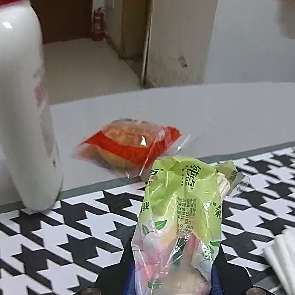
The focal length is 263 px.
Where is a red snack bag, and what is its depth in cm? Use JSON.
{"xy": [128, 144], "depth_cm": 23.1}
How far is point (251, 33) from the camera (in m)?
1.151
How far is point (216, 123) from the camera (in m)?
0.313
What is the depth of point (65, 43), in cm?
295.4
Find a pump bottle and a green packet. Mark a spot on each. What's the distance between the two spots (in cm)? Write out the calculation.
Pump bottle: at (17, 102), depth ≈ 12.7 cm
Green packet: at (181, 221), depth ≈ 10.8 cm
Difference in the image plane ≈ 11.1 cm
Depth difference = 12.7 − 10.8 = 1.9 cm
Total distance = √(difference in the image plane² + depth difference²) = √(11.1² + 1.9²) = 11.3 cm
